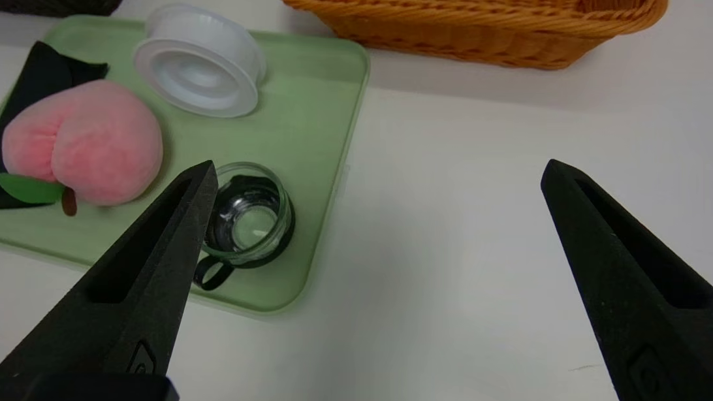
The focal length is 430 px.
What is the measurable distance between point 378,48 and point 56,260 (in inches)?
14.01

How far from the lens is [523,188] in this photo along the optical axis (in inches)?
13.60

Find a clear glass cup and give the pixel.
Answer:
(251,215)

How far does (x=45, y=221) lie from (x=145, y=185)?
0.390ft

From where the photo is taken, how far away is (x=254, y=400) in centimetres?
30.6

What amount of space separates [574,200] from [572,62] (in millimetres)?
319

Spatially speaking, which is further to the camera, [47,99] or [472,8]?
[47,99]

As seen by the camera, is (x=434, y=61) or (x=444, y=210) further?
(x=434, y=61)

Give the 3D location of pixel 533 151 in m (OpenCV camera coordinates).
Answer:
(0.147, -0.041, 0.357)

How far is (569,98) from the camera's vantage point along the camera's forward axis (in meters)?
0.373

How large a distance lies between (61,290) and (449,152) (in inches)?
13.98

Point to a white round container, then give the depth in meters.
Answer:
(200, 68), 0.359 meters

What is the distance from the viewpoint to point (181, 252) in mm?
93

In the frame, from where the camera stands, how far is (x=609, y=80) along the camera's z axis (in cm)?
37.6

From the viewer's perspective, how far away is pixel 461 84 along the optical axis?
0.392 meters

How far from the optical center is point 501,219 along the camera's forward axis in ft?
1.108

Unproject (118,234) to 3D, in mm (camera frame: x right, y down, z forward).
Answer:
(-212, 30, 367)

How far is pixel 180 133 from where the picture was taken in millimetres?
401

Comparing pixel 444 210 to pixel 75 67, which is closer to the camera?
pixel 444 210

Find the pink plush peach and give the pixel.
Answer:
[84, 140]
